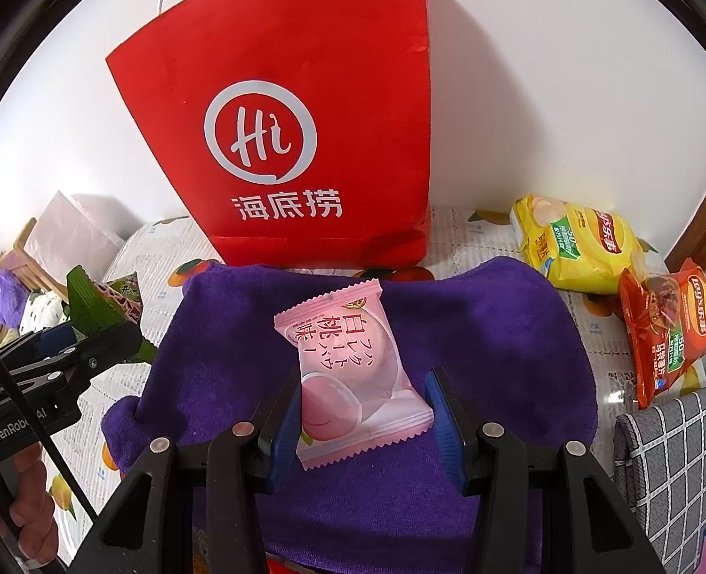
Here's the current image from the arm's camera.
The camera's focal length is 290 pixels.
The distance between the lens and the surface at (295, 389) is 10 cm.
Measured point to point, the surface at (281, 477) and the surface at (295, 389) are 3 cm apart.
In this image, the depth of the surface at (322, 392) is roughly 10 cm.
